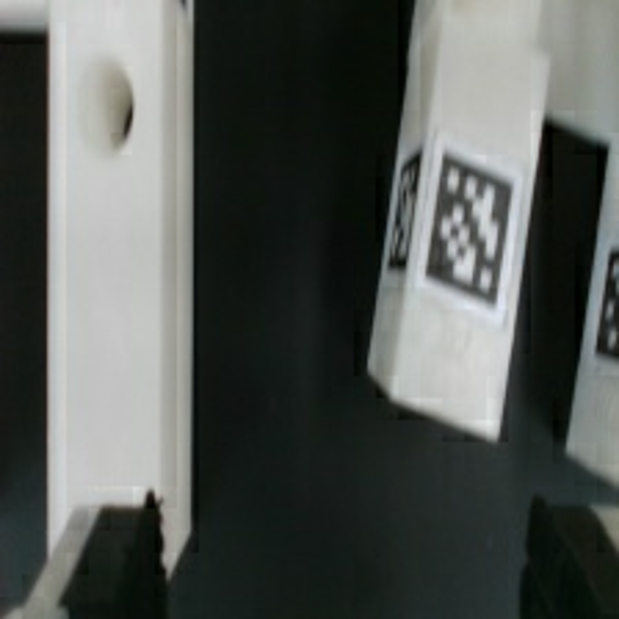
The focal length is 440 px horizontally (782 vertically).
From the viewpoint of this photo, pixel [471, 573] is 15 centimeters away.
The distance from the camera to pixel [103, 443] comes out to 12 centimeters.
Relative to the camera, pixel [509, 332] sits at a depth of 12 centimeters.
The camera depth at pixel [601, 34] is 15 centimeters.
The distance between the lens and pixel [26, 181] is 15 centimeters.
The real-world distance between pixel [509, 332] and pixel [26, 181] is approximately 15 centimeters.
